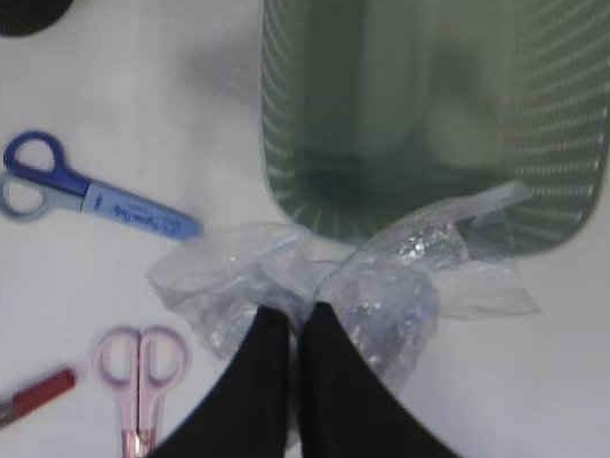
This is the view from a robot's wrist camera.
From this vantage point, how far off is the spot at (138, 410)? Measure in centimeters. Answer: 33.3 cm.
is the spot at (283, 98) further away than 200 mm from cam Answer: Yes.
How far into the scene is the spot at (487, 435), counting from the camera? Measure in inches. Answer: 13.2 in.
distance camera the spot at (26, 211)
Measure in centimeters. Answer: 33.5 cm.
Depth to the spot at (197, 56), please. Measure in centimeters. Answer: 33.4 cm.
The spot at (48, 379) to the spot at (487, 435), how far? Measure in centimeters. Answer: 25.5 cm.
